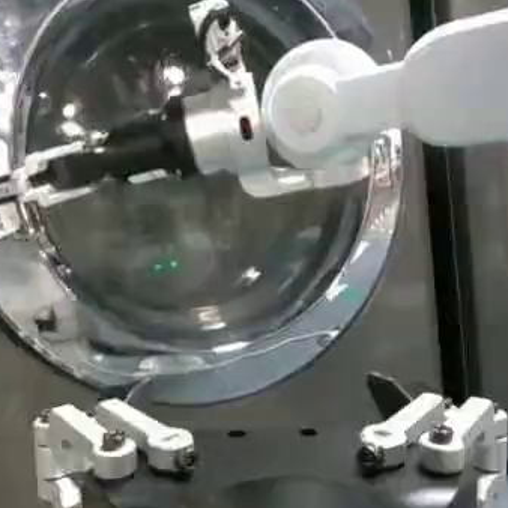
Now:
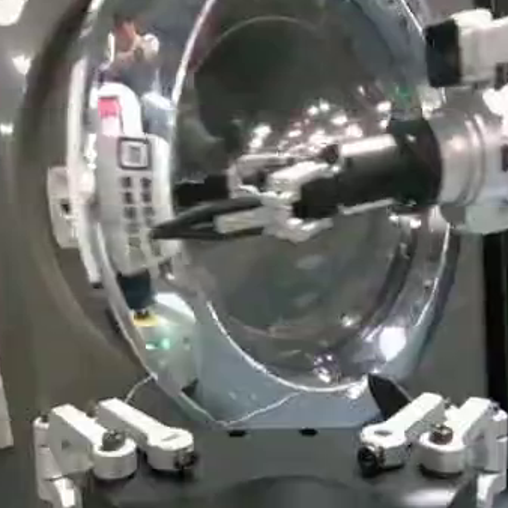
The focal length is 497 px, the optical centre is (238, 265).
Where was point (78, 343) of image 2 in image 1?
out of view
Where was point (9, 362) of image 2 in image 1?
out of view
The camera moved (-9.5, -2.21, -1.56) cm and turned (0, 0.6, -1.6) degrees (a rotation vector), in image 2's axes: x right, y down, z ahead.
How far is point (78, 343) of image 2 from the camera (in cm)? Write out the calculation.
Same point in image 1: out of view, so can't triangulate
Depth ≈ 56.7 cm
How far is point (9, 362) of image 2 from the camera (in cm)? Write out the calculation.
Same point in image 1: out of view, so can't triangulate
Depth ≈ 55.1 cm
